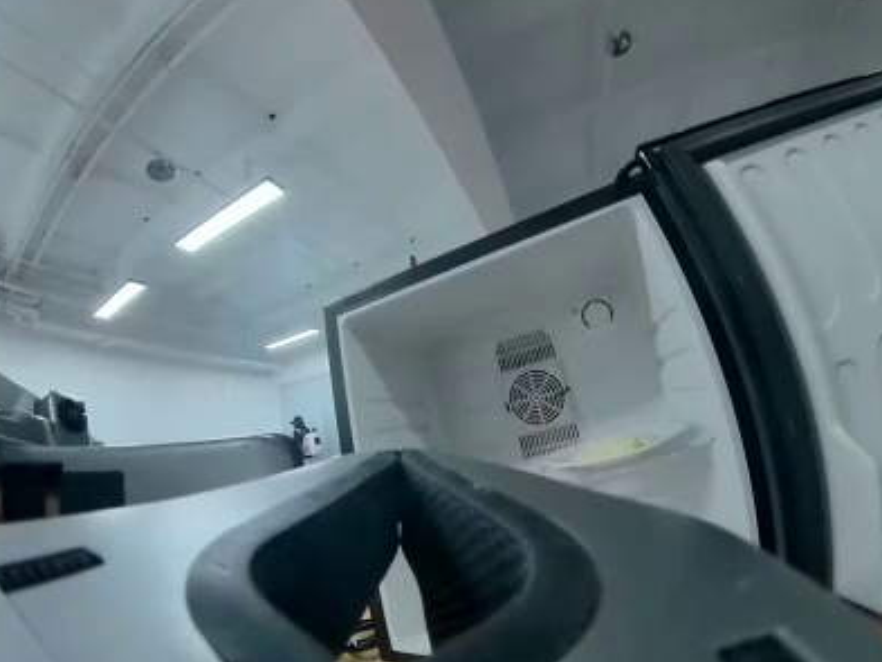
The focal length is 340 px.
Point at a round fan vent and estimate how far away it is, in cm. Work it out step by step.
Pixel: (539, 396)
Opposite edges: (516, 378), (556, 418)
Size in the image = √((556 − 516)² + (418 − 378)²) = 57 px
Real size ≈ 8.3 cm
Distance = focal length × real size ÷ size in the image = 340 × 8.3 ÷ 57 = 49.5 cm
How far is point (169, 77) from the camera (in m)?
1.915
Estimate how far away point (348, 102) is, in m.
2.552
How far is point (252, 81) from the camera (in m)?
2.187
